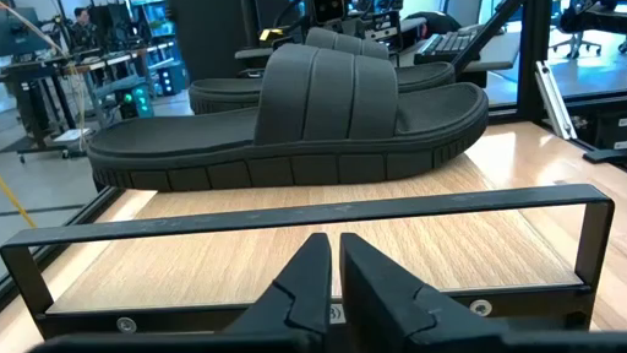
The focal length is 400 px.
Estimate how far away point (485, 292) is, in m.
0.12
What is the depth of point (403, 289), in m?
0.07
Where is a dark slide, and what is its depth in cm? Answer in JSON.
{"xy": [337, 130], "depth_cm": 19.0}
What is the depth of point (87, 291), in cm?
14.5
